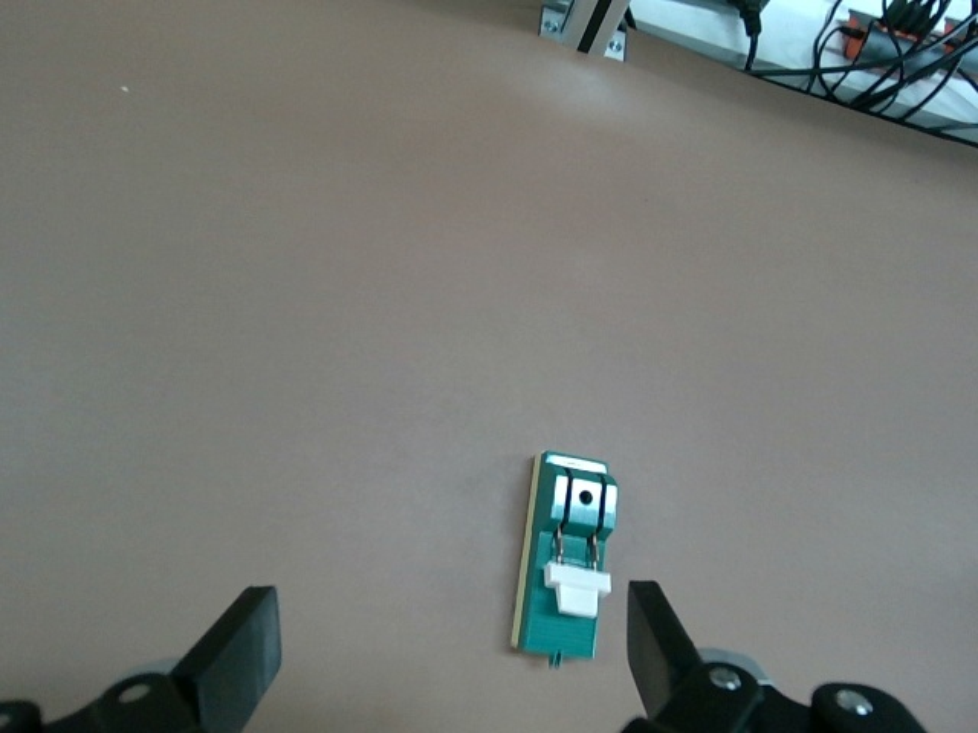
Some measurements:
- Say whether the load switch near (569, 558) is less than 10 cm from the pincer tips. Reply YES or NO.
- NO
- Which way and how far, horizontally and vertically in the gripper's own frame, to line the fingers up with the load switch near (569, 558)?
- 5.4 cm right / 6.2 cm down
